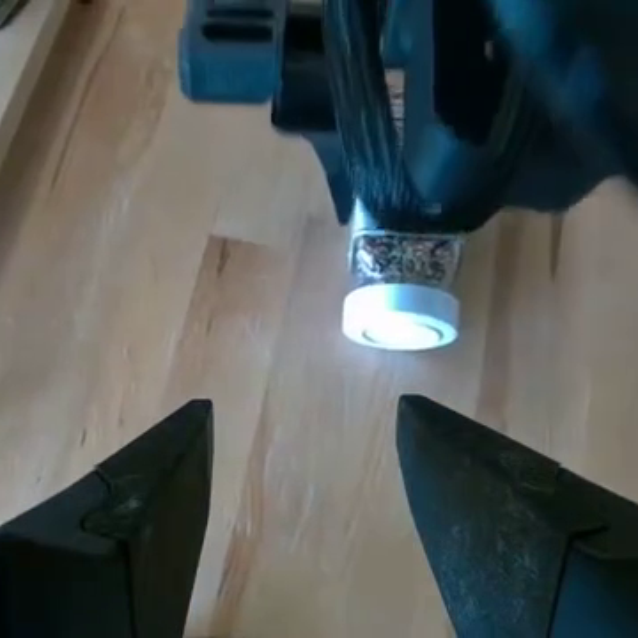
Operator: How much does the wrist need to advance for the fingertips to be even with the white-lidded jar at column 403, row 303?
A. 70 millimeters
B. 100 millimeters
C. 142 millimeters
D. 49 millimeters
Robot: A. 70 millimeters
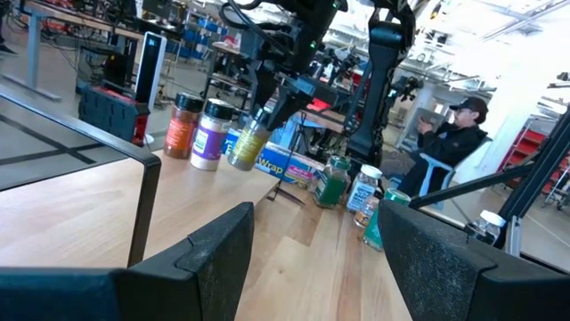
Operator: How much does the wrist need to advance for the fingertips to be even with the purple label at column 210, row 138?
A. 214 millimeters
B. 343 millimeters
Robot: B. 343 millimeters
